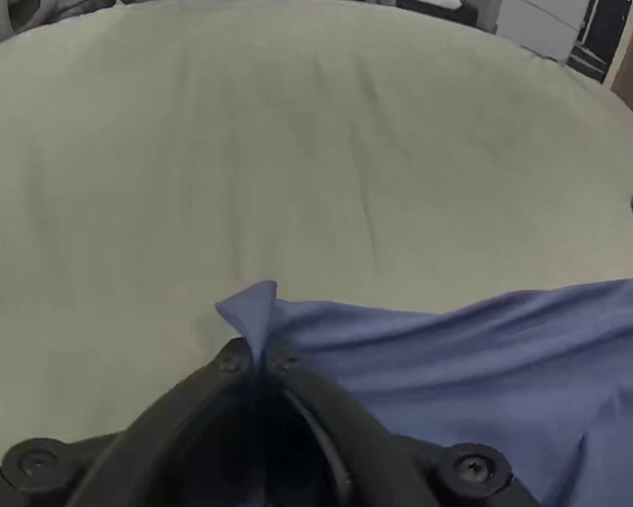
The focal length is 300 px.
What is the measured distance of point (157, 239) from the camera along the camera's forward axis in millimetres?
152

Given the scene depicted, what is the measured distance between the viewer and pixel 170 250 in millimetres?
150

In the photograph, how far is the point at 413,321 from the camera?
13.1cm

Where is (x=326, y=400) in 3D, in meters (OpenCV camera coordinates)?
(0.004, 0.041, 0.079)

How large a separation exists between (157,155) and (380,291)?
170mm

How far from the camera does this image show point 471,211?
200mm

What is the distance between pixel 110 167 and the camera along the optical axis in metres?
0.17

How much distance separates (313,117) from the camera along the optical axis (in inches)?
9.09

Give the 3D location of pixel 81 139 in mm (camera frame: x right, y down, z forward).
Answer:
(-190, -90, 185)

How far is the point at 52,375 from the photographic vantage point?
10.2 cm

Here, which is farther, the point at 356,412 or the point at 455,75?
the point at 455,75

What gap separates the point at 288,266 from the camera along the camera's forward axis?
6.17 inches

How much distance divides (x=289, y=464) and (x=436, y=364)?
0.253ft

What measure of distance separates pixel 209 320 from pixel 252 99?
195 millimetres

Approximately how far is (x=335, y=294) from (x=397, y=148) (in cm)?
13.4

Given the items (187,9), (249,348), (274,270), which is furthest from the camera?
(187,9)

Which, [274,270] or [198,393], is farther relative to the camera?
[274,270]

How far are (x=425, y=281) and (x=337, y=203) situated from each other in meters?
0.07

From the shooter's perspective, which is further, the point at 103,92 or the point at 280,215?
the point at 103,92

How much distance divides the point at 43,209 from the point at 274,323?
17.4 cm

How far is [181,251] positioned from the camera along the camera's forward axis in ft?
0.49

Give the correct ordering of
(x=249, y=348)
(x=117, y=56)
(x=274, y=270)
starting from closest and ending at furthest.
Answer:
1. (x=249, y=348)
2. (x=274, y=270)
3. (x=117, y=56)

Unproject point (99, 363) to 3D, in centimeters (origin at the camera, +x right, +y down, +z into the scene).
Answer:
(-9.7, 5.6, 11.2)
